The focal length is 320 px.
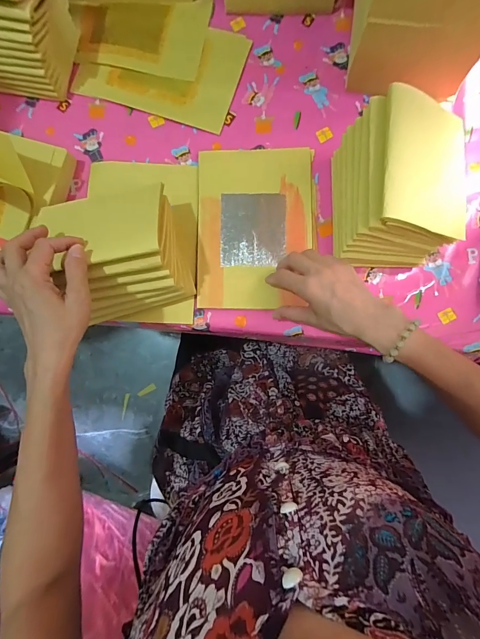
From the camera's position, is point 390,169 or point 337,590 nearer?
point 337,590

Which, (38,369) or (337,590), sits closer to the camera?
(337,590)

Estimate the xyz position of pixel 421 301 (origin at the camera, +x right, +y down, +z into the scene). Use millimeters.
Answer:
(252, -25, 447)

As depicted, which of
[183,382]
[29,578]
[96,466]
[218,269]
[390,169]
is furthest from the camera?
[96,466]

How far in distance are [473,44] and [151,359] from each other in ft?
3.700

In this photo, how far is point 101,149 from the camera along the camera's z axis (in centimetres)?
47.2

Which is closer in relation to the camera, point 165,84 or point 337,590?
point 337,590

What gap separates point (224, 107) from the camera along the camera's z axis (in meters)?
0.478

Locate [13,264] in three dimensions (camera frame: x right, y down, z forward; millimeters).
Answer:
(-224, -54, 318)

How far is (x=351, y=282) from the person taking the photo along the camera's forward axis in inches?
14.26

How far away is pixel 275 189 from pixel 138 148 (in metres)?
0.214

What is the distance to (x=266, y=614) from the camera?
17.8 centimetres

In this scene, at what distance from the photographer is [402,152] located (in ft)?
1.170

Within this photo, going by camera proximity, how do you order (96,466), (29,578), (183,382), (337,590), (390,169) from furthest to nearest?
(96,466), (183,382), (390,169), (29,578), (337,590)

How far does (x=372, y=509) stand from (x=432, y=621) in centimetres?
5.8

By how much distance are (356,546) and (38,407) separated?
29.1 cm

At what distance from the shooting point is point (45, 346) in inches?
12.11

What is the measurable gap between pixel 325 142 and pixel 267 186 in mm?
112

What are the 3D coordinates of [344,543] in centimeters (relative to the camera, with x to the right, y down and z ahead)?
(6.5, 14.0, 20.3)

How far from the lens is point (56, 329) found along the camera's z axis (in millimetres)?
308

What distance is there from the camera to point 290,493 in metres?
0.255

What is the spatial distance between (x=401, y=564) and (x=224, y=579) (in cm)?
10.4

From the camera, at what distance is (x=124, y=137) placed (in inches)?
18.79
